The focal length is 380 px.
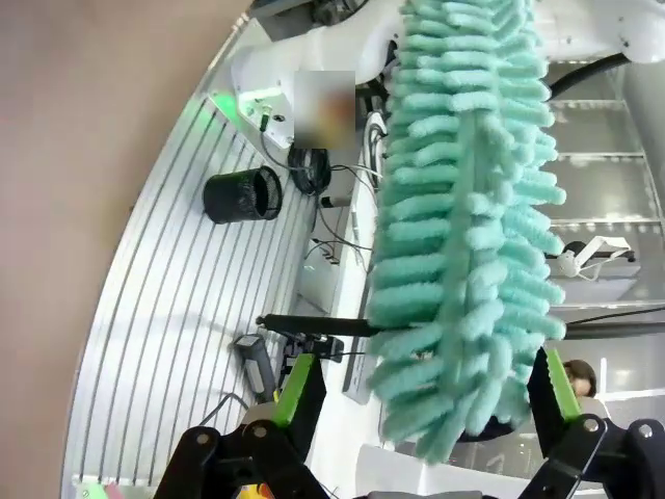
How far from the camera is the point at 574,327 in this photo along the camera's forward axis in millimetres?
394

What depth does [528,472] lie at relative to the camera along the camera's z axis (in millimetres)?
1800
